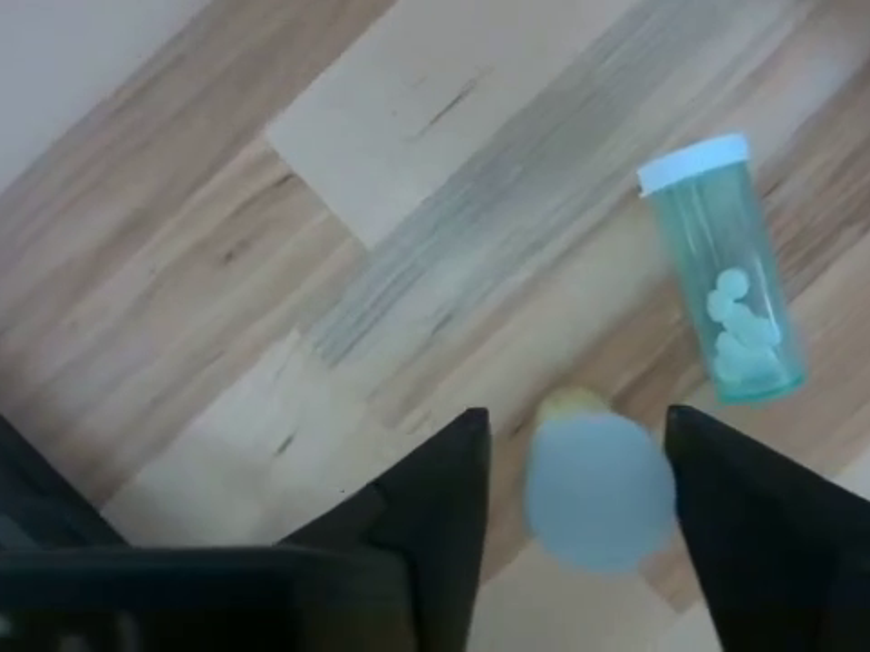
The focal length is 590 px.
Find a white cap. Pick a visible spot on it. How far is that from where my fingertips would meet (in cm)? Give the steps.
Where the fingertips would meet: at (578, 434), depth ≈ 11.0 cm
White cap: at (718, 153), depth ≈ 13.2 cm
Ahead = object depth - fingertip depth = 13.2 - 11.0 = 2.2 cm
Right of the fingertips ≈ 3.4 cm
Down from the fingertips ≈ -5.9 cm
Distance = √(ahead² + right² + down²) = √(2.2² + 3.4² + (-5.9)²) = 7.2 cm
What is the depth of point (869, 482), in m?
0.161
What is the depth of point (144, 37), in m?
0.156
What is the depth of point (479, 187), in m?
0.157
